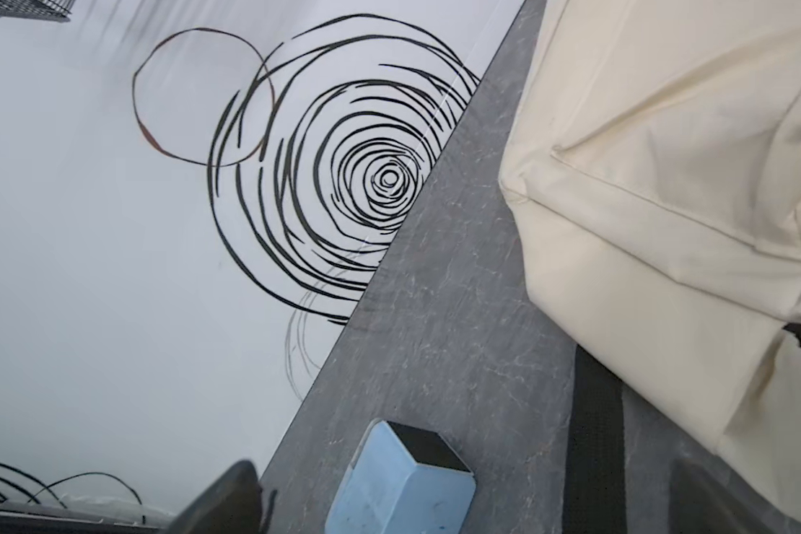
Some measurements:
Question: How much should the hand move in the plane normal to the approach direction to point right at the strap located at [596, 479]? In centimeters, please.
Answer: right: 5.7 cm, down: 11.1 cm

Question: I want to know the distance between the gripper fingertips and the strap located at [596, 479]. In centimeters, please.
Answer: 14.7 cm

